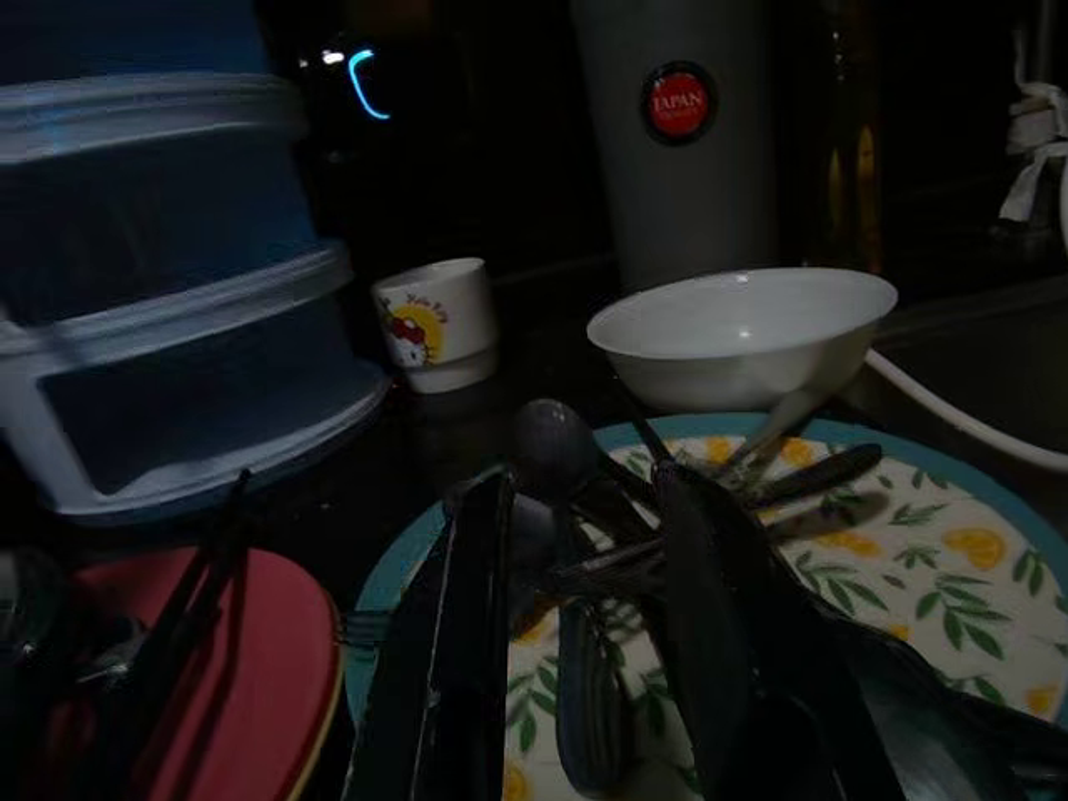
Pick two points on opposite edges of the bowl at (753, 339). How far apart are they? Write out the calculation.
Actual span ≈ 12.3 cm
Opposite edges: (608, 355), (875, 327)
Apparent span = √((875 − 608)² + (355 − 327)²) = 268 px
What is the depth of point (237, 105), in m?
0.362
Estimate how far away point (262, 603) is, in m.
0.243
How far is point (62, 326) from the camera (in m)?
0.343
